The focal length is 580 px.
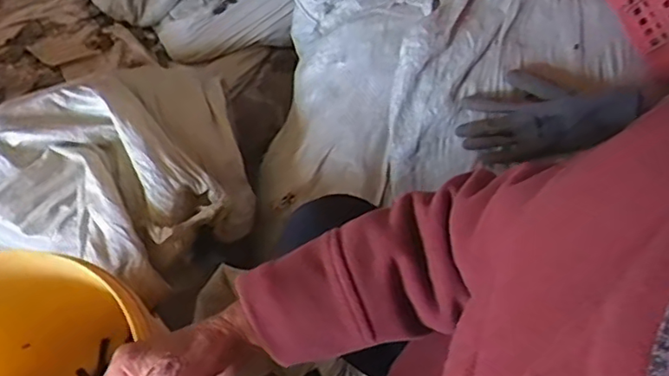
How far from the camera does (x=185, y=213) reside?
870 millimetres

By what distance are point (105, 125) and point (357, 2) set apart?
46.1 centimetres

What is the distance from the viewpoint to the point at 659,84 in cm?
79.5

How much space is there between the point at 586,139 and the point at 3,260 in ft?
2.374

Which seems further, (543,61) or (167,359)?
(543,61)

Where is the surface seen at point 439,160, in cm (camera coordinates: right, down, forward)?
(15.7, -4.1, 86.0)

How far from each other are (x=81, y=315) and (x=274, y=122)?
20.20 inches

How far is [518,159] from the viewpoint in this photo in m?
0.825

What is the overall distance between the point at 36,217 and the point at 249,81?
1.717ft

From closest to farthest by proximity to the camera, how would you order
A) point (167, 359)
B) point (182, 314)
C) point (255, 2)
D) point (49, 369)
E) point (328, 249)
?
point (167, 359), point (328, 249), point (49, 369), point (182, 314), point (255, 2)

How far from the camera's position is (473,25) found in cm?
84.6

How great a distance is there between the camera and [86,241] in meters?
0.852

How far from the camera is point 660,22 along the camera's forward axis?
722mm

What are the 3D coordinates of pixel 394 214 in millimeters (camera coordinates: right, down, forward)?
(50, 22, 480)

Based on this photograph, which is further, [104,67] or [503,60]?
[104,67]

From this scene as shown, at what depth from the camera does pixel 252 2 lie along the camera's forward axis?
1.205 meters

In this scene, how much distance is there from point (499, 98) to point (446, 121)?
0.081m

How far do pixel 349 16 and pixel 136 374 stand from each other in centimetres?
72.4

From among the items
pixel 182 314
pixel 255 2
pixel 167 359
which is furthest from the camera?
pixel 255 2

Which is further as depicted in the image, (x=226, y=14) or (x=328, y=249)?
(x=226, y=14)

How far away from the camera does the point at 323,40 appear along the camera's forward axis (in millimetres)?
986

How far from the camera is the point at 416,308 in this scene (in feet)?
1.565

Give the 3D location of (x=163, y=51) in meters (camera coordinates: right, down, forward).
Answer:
(-0.376, -0.300, 1.268)
